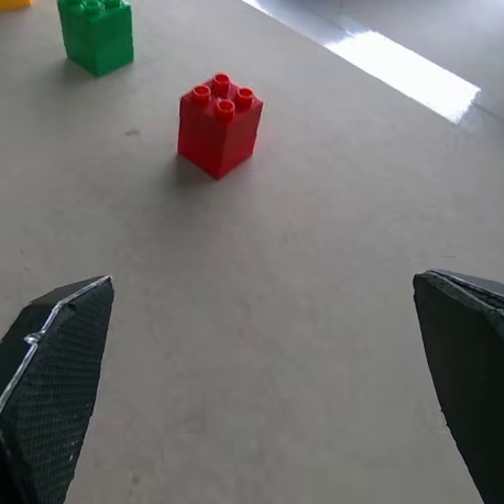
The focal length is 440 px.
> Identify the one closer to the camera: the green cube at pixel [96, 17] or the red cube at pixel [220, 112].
The red cube, it seems.
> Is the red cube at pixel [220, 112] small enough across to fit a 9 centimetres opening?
yes
